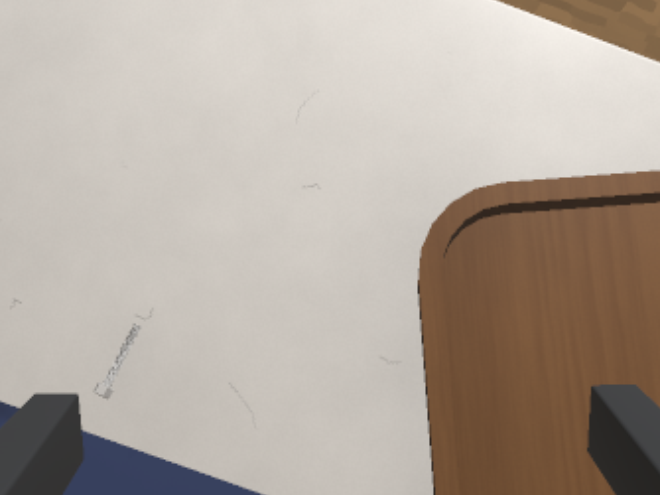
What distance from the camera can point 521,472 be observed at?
235 millimetres

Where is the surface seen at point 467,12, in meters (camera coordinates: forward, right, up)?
(0.270, 0.043, 0.074)

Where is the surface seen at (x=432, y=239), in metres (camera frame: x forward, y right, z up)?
(0.240, 0.029, 0.002)

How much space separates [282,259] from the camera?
0.257 m

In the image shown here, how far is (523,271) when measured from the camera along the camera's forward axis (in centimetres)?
24.7

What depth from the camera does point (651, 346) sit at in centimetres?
23.9

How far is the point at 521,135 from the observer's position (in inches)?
10.23

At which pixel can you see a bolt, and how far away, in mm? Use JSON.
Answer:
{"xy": [117, 365], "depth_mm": 251}

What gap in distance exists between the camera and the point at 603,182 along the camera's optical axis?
9.42 inches

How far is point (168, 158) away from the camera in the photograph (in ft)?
0.877

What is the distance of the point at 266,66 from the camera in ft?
0.891
